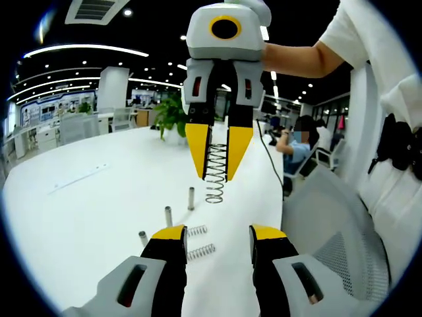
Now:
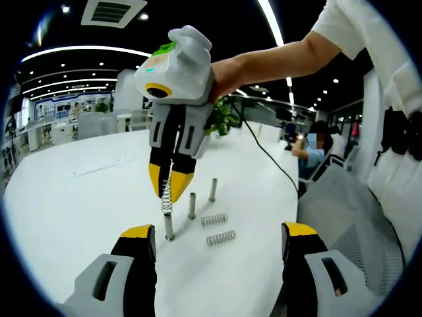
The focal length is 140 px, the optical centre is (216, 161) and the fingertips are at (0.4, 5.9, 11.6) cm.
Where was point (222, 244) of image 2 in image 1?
[201, 259]
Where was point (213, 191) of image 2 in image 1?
[191, 200]
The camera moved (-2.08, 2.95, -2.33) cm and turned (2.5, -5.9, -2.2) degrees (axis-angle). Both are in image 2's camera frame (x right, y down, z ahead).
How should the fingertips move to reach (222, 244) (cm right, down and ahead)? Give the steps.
Same point in image 1: (201, 259)
Lens distortion: too large to triangulate
Estimated depth ≈ 21.4 cm
Right of the camera ≈ 1.0 cm
Down from the camera ≈ 14.7 cm
From the fingertips = (right, down, depth) - fingertips = (1.0, 14.7, 21.4) - (0.4, 5.9, 11.6) = (0.6, 8.8, 9.8) cm
Between the fingers? no
